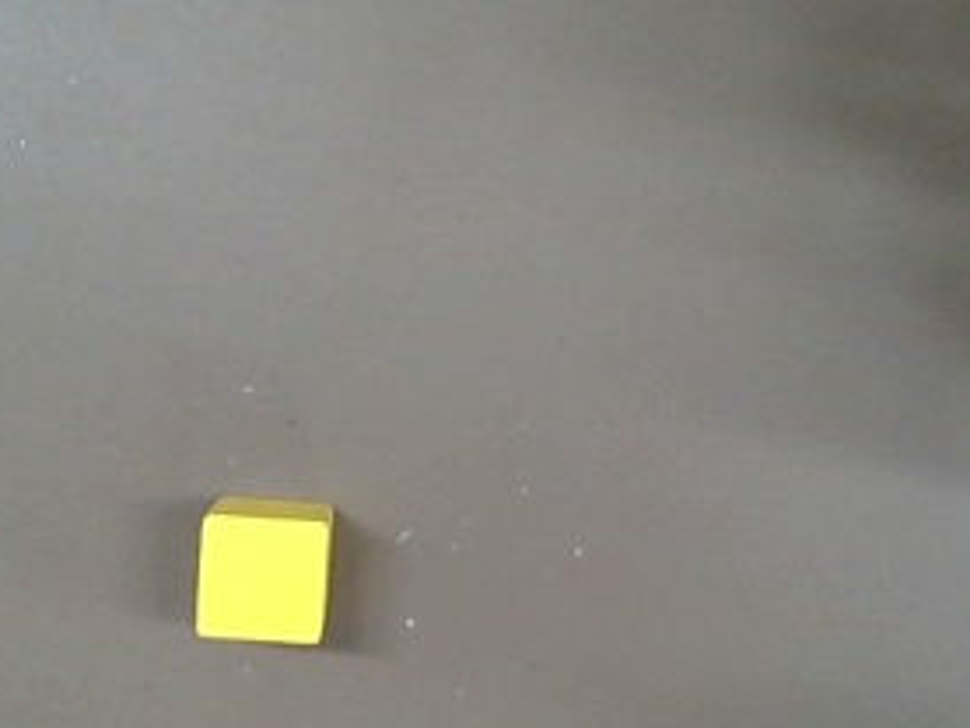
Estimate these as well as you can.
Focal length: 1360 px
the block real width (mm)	53
